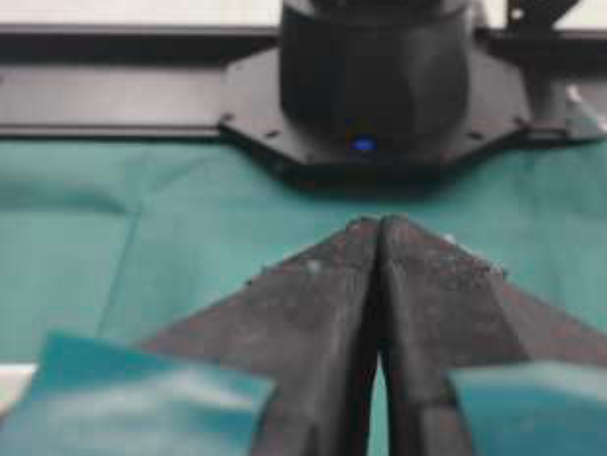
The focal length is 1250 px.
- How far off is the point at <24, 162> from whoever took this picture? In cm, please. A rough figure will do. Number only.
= 80
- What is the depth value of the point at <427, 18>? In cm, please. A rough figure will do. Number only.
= 77
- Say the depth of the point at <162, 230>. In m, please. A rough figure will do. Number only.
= 0.73
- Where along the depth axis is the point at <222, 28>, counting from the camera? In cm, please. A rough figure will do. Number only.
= 97
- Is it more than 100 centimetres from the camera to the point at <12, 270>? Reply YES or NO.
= NO
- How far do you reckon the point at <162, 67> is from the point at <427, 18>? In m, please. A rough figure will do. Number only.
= 0.26
